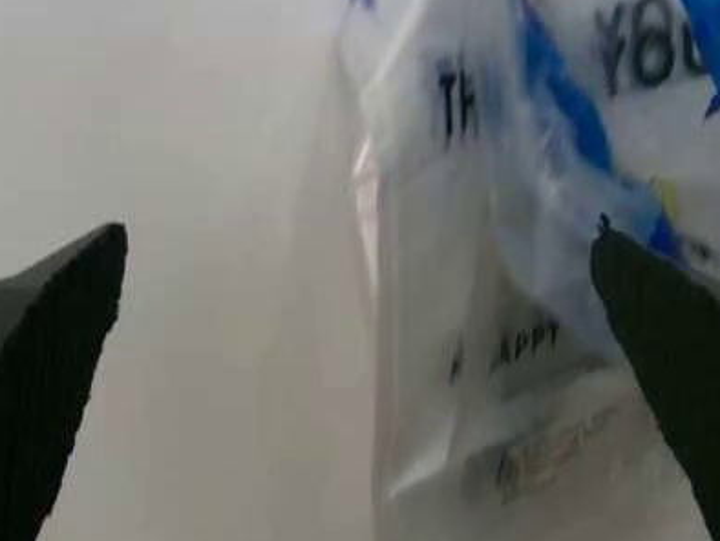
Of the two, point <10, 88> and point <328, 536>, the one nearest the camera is point <10, 88>.
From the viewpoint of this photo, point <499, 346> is 458 mm away.
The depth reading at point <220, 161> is 417 mm.
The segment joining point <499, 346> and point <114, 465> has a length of 297 mm.
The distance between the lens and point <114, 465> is 439 mm.
